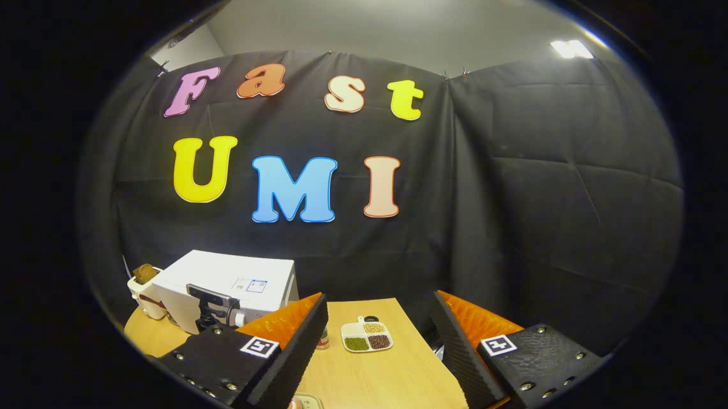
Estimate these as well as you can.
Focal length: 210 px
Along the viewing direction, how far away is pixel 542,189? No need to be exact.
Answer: 49 cm
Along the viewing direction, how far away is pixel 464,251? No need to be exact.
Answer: 73 cm
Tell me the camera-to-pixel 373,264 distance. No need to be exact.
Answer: 85 cm
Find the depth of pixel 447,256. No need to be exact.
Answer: 86 cm
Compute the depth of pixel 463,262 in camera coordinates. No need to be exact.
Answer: 71 cm
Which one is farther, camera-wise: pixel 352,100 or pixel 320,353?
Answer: pixel 352,100
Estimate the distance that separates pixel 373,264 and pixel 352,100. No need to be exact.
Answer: 85 cm
